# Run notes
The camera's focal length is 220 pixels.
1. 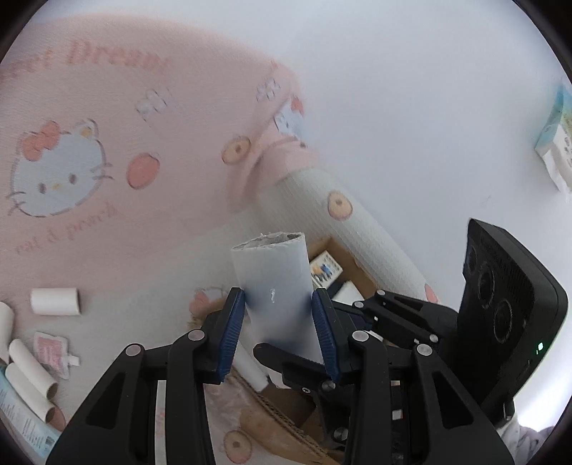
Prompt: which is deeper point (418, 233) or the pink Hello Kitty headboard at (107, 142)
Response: point (418, 233)

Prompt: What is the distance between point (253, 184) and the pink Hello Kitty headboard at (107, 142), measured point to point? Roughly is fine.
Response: 31 cm

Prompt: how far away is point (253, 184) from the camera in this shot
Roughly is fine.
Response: 46 cm

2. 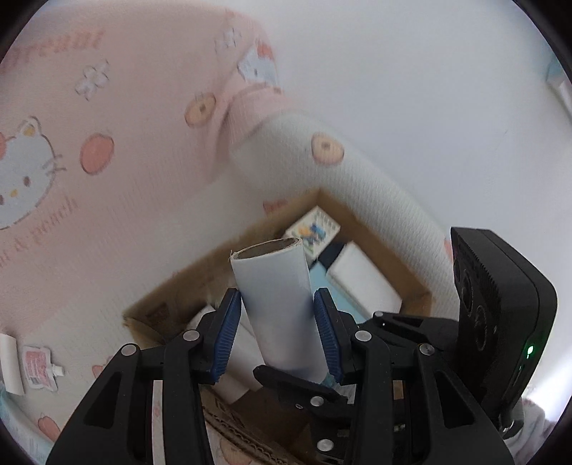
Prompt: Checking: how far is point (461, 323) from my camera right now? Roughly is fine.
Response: 8 cm

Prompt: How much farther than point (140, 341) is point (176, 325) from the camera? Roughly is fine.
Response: 7 cm

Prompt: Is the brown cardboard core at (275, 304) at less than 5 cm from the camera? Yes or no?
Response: no

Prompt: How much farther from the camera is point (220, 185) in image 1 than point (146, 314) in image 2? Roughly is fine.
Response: 33 cm

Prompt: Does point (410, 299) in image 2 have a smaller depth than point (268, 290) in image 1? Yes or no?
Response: no

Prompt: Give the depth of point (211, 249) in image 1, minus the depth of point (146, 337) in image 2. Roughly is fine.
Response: 34 cm

